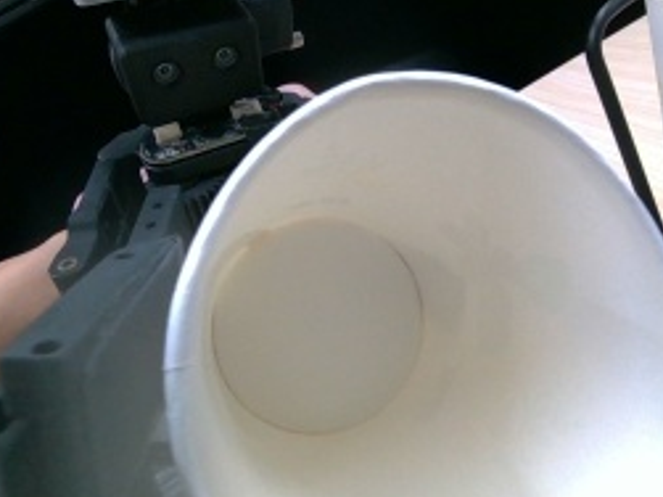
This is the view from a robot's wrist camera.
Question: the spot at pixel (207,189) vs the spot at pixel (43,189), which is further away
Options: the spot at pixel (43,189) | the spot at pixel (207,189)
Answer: the spot at pixel (43,189)

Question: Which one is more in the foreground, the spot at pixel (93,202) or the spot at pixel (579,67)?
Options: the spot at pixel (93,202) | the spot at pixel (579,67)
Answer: the spot at pixel (93,202)

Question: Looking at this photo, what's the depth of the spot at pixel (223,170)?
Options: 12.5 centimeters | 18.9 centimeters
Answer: 18.9 centimeters

